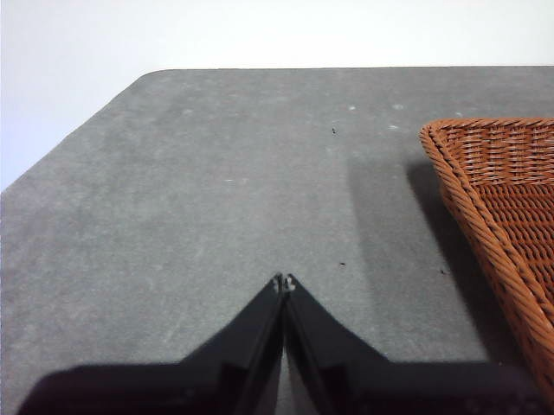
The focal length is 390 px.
> Check whether the distance from the camera to pixel (x=325, y=281) exceeds 13 cm.
yes
> Less than 40 cm from the camera: is that where pixel (x=396, y=328) is?
yes
> Out of pixel (x=53, y=270) and pixel (x=174, y=43), which one is the farther away? Answer in a sentence.
Depth comparison of pixel (x=53, y=270) and pixel (x=174, y=43): the farther is pixel (x=174, y=43).
> How far are pixel (x=174, y=43) and pixel (x=396, y=328) from each other? In centimetres, please. Tell me briefly.
Between pixel (x=174, y=43) and pixel (x=396, y=328), the distance is 64.8 cm.
> How far off is pixel (x=239, y=73) from whoever took this picture? In centimetres, please. Answer in a sentence.
From the look of it, pixel (x=239, y=73) is 72.1 cm from the camera.
> What's the depth of pixel (x=395, y=147) in this frame? In centimetres, please. Tell me briefly.
Pixel (x=395, y=147) is at a depth of 45.8 cm.
